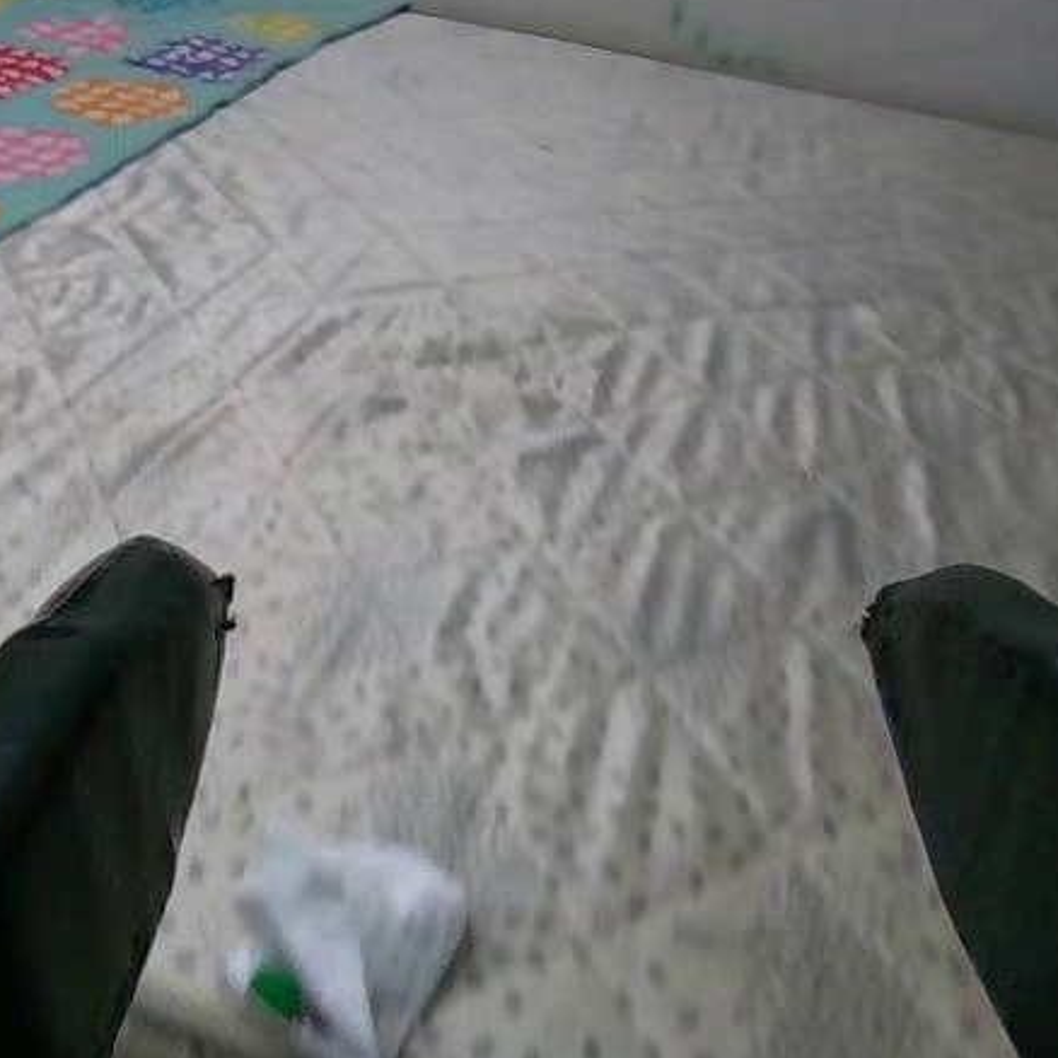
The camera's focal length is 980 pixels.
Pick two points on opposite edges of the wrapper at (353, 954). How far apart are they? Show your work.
Actual size ~ 7.2 cm
Opposite edges: (239, 894), (431, 996)
Apparent size = sqrt((431 - 239)**2 + (996 - 894)**2) = 217 px
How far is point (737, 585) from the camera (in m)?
0.508
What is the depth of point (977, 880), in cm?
8.3
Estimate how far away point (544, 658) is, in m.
0.453
